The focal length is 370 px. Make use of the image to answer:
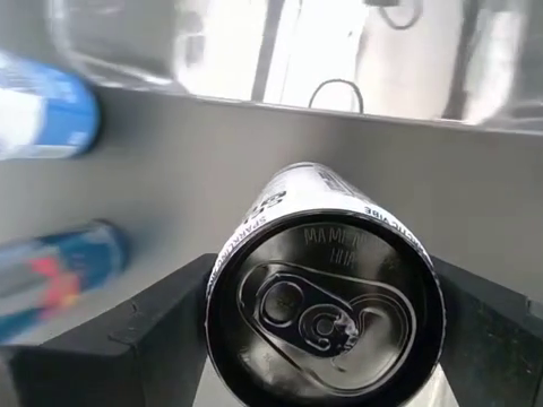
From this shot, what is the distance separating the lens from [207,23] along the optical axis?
0.264 meters

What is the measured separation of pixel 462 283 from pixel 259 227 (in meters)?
0.048

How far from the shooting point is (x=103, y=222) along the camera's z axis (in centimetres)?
29.7

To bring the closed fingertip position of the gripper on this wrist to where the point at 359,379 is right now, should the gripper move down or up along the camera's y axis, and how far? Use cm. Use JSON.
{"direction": "down", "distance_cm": 2.0}

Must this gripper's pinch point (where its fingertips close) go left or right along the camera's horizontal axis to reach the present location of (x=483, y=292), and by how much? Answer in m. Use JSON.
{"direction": "right", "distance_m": 0.030}

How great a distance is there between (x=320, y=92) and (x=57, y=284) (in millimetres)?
205

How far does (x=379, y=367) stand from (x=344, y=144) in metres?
0.195

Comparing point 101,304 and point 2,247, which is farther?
point 101,304

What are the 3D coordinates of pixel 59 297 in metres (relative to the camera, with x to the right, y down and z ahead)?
(-0.122, 0.054, 0.215)

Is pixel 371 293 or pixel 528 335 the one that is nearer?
pixel 528 335

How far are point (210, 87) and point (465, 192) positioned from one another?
196 millimetres

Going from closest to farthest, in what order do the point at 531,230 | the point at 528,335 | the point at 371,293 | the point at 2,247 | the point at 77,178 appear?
the point at 528,335
the point at 371,293
the point at 2,247
the point at 531,230
the point at 77,178

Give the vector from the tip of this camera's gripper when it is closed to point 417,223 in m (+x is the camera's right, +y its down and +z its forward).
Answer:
(0.089, -0.006, 0.148)

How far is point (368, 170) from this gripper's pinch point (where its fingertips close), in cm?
16.4

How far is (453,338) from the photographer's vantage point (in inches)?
3.31

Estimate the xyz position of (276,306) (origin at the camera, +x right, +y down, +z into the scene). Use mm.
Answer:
(1, 23, 81)

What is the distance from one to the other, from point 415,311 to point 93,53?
295mm

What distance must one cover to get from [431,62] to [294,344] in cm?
22.8

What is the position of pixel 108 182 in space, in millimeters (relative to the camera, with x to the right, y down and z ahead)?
(-127, -16, 292)

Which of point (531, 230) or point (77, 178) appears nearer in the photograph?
point (531, 230)

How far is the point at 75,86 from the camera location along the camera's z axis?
0.828 ft

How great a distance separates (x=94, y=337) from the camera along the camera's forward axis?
0.199 ft

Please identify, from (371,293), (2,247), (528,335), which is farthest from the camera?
(2,247)

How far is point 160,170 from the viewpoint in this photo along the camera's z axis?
284mm

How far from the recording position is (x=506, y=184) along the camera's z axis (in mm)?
243

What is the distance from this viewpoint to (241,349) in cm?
8.4

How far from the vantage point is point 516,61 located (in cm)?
23.2
